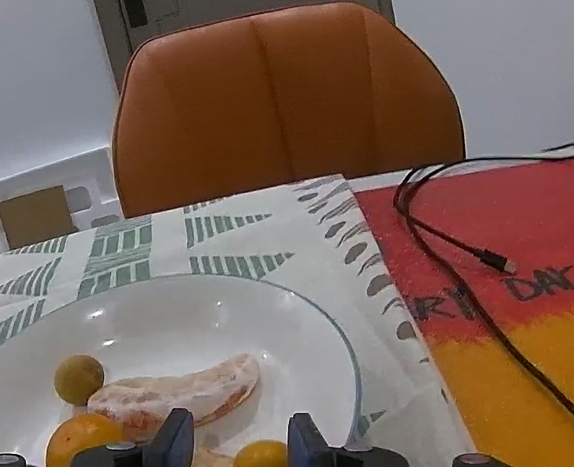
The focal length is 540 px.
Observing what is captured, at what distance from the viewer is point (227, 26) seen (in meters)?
0.758

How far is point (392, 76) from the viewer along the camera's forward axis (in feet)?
2.404

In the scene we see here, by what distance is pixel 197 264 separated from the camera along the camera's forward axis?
39.2 centimetres

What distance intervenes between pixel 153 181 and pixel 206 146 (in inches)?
3.64

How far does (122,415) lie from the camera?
22.5 cm

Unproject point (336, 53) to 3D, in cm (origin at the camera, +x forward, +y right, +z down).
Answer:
(74.8, 7.3, -26.0)

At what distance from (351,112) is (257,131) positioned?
0.449 feet

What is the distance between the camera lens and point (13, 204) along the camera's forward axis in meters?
1.617

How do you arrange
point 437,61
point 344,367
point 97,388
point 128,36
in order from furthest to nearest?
point 128,36
point 437,61
point 97,388
point 344,367

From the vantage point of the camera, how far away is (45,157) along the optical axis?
1629 mm

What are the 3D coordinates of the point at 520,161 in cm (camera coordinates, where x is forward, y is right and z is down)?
(50.1, 23.3, -7.6)

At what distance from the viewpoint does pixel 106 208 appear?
67.20 inches

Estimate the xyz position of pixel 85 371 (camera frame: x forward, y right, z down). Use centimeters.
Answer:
(26.0, -10.5, 7.1)

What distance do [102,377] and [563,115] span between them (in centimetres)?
94.9

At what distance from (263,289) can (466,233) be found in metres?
0.183

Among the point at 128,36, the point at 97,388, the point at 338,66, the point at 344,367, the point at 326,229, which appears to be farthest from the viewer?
the point at 128,36

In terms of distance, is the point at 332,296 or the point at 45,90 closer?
the point at 332,296

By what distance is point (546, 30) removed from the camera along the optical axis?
881 millimetres

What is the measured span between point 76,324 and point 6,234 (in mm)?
1582

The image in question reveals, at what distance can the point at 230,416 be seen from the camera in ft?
0.782

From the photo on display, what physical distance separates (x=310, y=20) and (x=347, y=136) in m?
0.183

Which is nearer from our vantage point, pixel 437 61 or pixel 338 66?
pixel 338 66

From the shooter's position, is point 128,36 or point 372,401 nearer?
point 372,401
